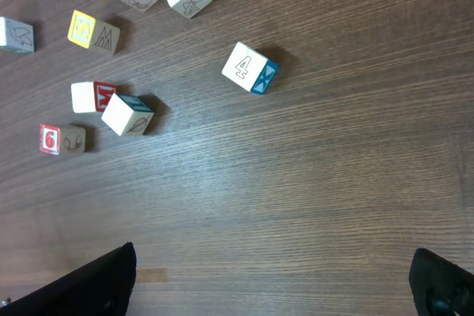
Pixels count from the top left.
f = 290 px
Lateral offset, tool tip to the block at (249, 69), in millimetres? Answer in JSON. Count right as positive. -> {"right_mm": -20}
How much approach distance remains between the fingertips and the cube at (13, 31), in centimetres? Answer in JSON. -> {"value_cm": 27.2}
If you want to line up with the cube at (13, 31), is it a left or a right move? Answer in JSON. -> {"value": "left"}
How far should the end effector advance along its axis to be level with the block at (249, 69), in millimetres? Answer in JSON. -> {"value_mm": 165}
